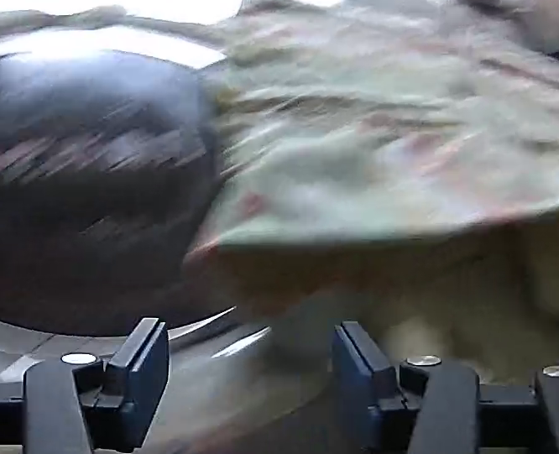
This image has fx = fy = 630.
the round dark inset at pixel 46,173 camera distance = 0.291 metres
the surface at 115,290 camera range = 0.251 metres
measured depth of the surface at 33,202 = 0.276 metres
point-to-point distance the surface at 33,202–the round dark inset at pixel 46,173 = 0.022 metres
viewer distance to the surface at 251,201 = 0.242 metres
lens-to-surface at 245,368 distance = 0.236 metres
line length the surface at 115,290 to the surface at 435,63 = 0.311 metres
depth of the surface at 284,247 = 0.229 metres
